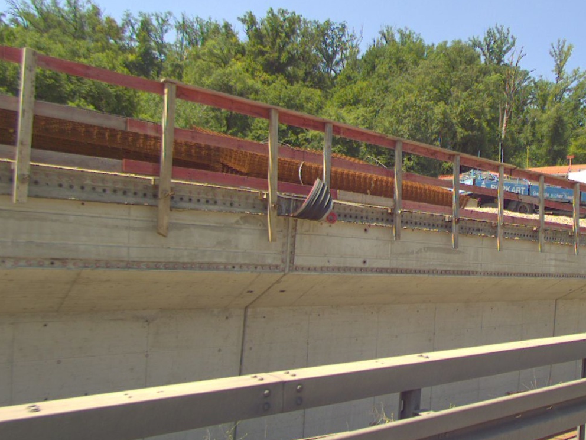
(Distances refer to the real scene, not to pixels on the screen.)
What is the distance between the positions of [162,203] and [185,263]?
2.94 ft

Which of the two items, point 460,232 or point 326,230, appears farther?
point 460,232

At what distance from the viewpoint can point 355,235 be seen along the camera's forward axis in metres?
10.1

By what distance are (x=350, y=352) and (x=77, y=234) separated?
5805 millimetres

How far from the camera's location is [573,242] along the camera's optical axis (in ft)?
46.1

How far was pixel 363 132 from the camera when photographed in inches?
397

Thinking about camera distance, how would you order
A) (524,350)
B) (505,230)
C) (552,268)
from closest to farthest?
(505,230), (552,268), (524,350)

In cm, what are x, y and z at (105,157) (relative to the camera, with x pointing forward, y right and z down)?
(850, -249, -80)

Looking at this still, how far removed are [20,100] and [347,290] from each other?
19.4 ft

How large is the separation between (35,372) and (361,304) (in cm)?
576

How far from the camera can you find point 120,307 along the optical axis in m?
8.98

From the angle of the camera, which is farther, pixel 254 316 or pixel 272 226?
pixel 254 316

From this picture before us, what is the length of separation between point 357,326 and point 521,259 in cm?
435

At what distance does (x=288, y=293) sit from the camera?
10.1 meters

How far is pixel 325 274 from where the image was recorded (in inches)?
386

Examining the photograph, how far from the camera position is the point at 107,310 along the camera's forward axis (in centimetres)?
895

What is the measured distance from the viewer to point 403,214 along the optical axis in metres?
10.8

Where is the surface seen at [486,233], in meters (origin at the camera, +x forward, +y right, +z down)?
(12.10, 4.13, 0.26)

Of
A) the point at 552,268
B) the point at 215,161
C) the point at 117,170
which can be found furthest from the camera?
the point at 552,268

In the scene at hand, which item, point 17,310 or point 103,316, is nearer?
point 17,310

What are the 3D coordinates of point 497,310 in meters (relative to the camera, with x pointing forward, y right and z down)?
(14.10, 5.14, 2.17)

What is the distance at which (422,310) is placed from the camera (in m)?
12.6

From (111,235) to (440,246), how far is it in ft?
20.4
